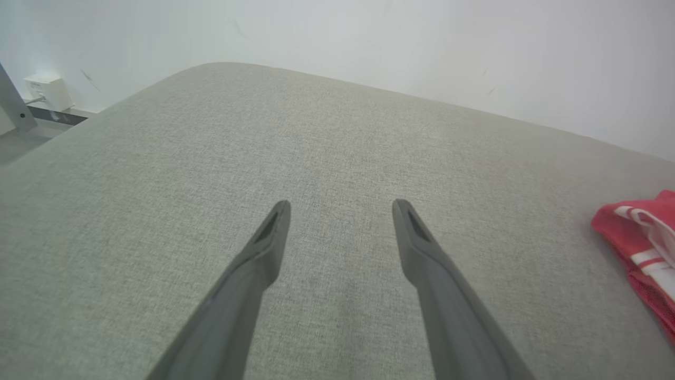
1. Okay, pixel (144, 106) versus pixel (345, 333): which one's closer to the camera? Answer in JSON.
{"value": "pixel (345, 333)"}
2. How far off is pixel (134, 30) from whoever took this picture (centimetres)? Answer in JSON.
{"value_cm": 55.6}
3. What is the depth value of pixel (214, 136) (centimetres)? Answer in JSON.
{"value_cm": 24.5}
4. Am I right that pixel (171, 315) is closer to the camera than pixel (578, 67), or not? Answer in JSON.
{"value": true}
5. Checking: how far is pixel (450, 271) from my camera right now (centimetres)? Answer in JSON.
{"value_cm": 7.2}
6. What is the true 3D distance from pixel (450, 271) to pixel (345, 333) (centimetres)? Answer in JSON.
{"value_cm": 9.7}
